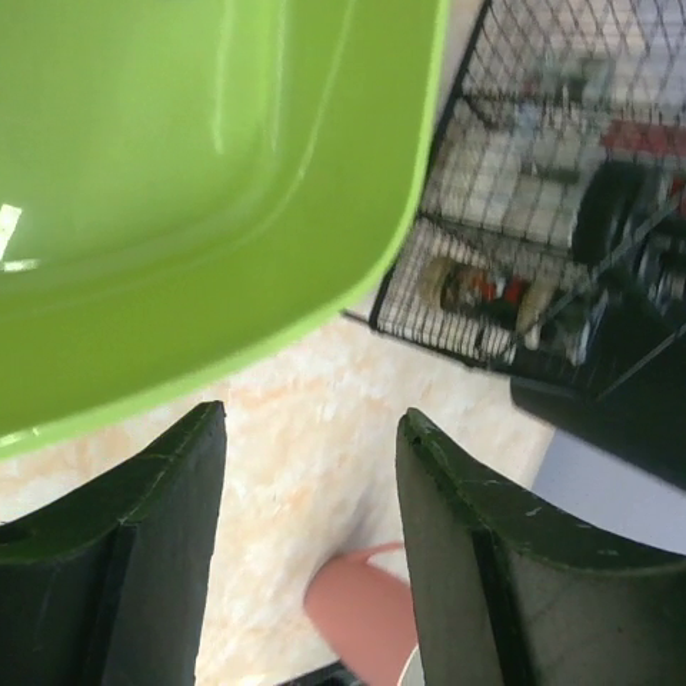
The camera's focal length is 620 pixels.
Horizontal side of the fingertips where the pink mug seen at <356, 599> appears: right
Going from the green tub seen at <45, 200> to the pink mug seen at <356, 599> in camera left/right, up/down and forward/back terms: 5.6 inches to the right, 10.1 inches down and 9.2 inches forward.
